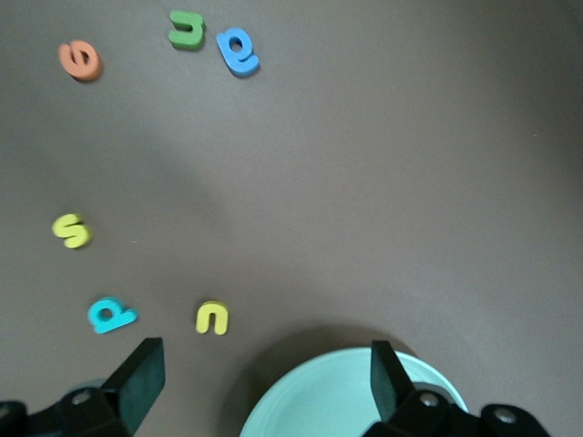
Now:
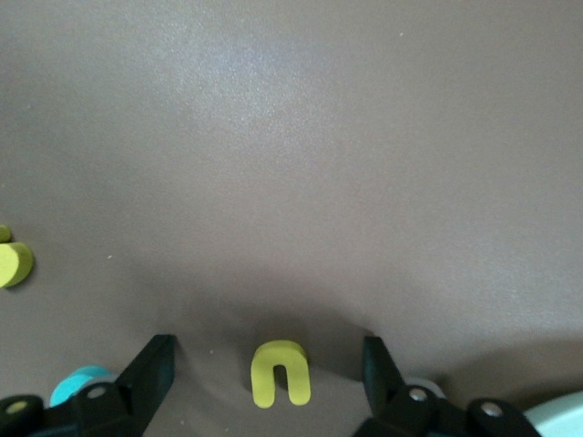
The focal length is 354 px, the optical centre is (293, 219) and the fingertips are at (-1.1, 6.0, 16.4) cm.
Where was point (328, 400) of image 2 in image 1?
[235, 335]
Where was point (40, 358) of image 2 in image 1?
[86, 288]
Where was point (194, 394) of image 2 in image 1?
[163, 324]
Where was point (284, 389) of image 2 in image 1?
[212, 325]
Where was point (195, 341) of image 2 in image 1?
[170, 295]
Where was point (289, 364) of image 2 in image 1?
[218, 313]
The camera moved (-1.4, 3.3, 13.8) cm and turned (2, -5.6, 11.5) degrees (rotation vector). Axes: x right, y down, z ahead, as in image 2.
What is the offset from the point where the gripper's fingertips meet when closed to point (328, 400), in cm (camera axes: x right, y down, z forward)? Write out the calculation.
Match in image 1: (235, 335)
Lens distortion: small
With the camera's turn undone = (235, 335) rotated by (-2, 5.6, -11.5) degrees = (295, 354)
Disparity in y = 354 - 400 = -46 px
Pixels from centre = 354 - 219 = 135 px
Depth = (focal length * move down - pixels from centre * move ahead) / disparity = (354 * 3.3 - 135 * 13.8) / (-46) = (1168.2 - 1863) / (-46) = -694.8 / (-46) = 15.1 cm
Right of the camera = (x - centre x) * depth / focal length = (328 - 293) * 15.1 / 354 = 1.5 cm
Down from the camera = (y - centre y) * depth / focal length = (400 - 219) * 15.1 / 354 = 7.7 cm
Offset = (right, down, depth) - fingertips = (1.5, 7.7, 15.1) - (-1.1, 6.0, 16.4) = (2.6, 1.7, -1.3) cm
Is that point where the fingertips would close? maybe
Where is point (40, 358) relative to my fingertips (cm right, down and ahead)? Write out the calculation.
Match in image 1: (86, 288)
Lens distortion: small
With the camera's turn undone = (86, 288) rotated by (-2, 5.6, -11.5) degrees = (146, 332)
Disparity in x = 146 - 40 = 106 px
Pixels from centre = 146 - 293 = -147 px
Depth = (focal length * move right - pixels from centre * move ahead) / disparity = (354 * (-1.4) - (-147) * 13.8) / 106 = (-495.6 - (-2028.6)) / 106 = 1533 / 106 = 14.5 cm
Right of the camera = (x - centre x) * depth / focal length = (40 - 293) * 14.5 / 354 = -10.4 cm
Down from the camera = (y - centre y) * depth / focal length = (358 - 219) * 14.5 / 354 = 5.7 cm
Offset = (right, down, depth) - fingertips = (-10.4, 5.7, 14.5) - (-1.1, 6.0, 16.4) = (-9.3, -0.3, -1.9) cm
Is that point where the fingertips would close? no
